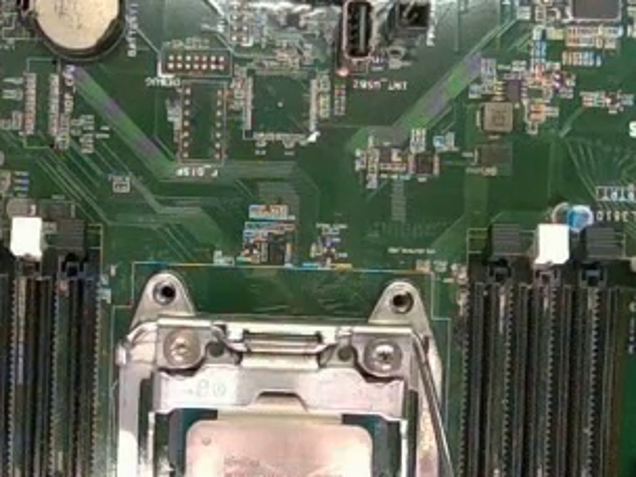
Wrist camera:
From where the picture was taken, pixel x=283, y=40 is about 19.8cm away.
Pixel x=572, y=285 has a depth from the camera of 19.8cm.
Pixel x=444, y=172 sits 20.1cm from the camera.
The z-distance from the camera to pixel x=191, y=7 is 19.6cm.
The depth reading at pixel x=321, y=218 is 19.8cm.
